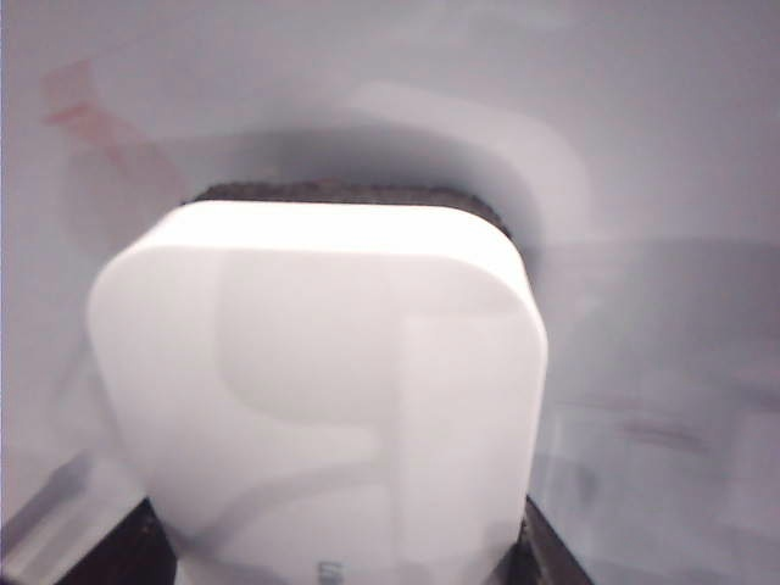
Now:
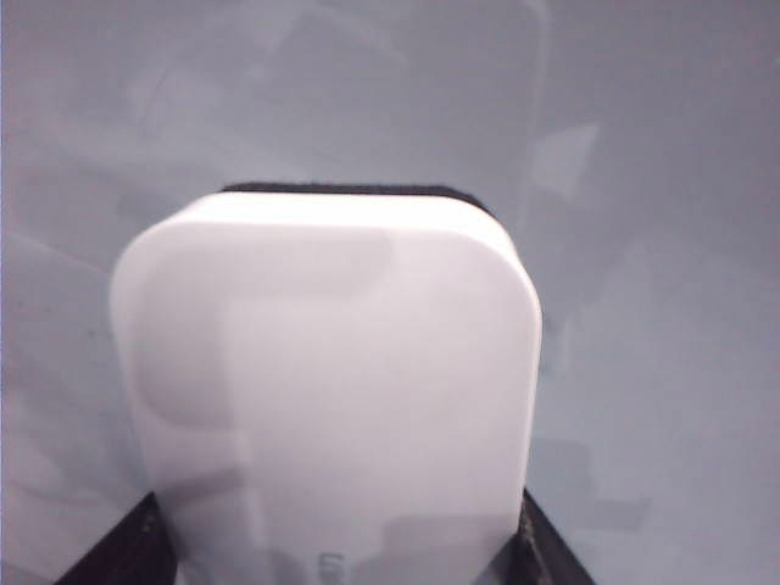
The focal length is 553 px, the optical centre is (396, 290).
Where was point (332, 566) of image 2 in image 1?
moved
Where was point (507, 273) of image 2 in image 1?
moved
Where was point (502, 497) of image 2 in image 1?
moved
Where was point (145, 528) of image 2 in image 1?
on the gripper
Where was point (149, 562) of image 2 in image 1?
on the gripper
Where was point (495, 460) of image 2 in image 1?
moved
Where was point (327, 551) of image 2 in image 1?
moved
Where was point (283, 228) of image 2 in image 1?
moved
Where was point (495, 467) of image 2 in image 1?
moved
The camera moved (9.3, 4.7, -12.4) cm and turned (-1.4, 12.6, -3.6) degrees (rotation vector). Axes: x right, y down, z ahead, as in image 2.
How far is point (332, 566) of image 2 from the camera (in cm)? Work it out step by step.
Match in image 1: it moved, so can't triangulate
Depth by eye ≈ 9.8 cm
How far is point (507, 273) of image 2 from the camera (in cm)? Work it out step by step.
Match in image 1: it moved, so can't triangulate
Depth by eye ≈ 7.8 cm
